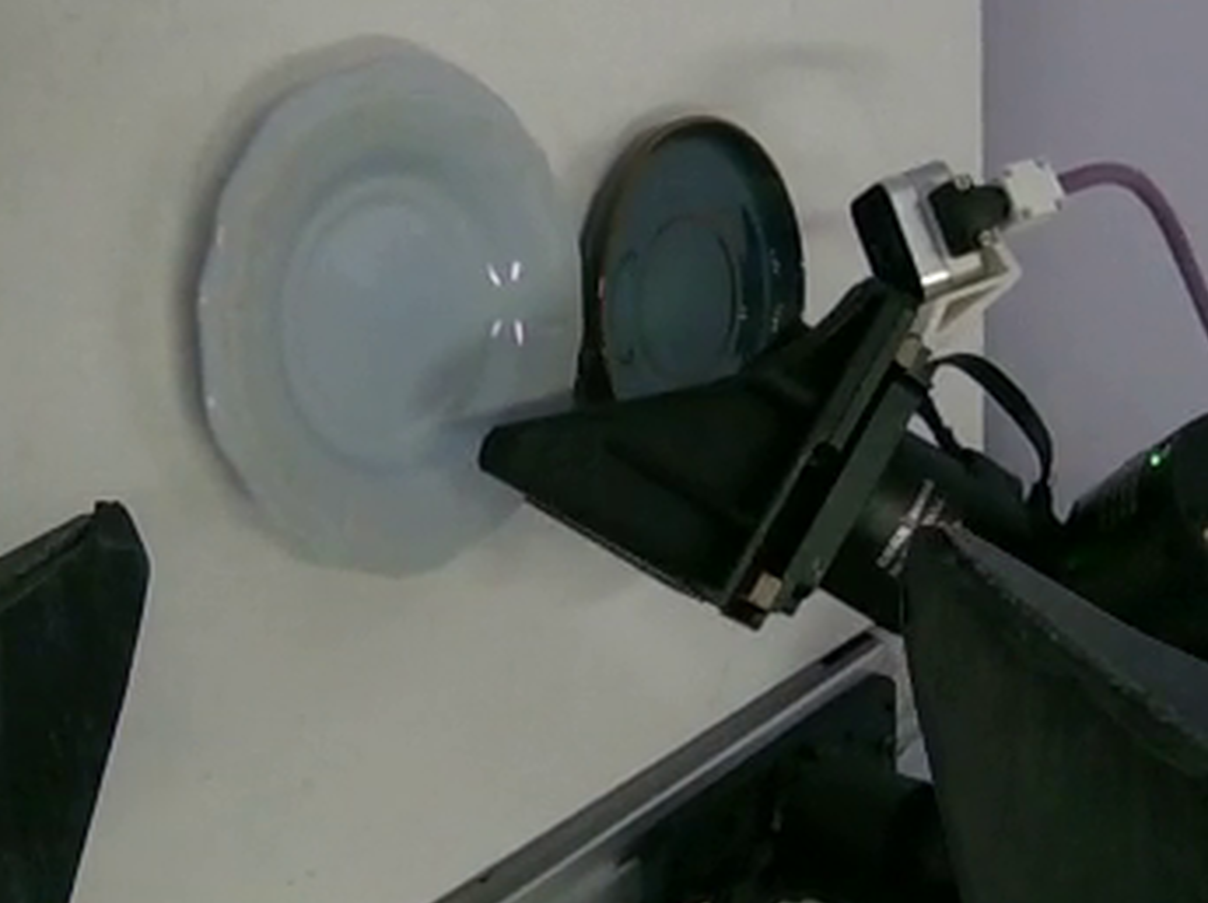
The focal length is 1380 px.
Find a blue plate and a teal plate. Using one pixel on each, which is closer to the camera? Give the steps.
Blue plate: at (351, 323), depth ≈ 40.2 cm
Teal plate: at (691, 253), depth ≈ 52.7 cm
Depths: 40.2 < 52.7
Closer: blue plate
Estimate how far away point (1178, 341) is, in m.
0.740
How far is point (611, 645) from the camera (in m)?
0.513
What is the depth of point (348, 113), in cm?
39.5
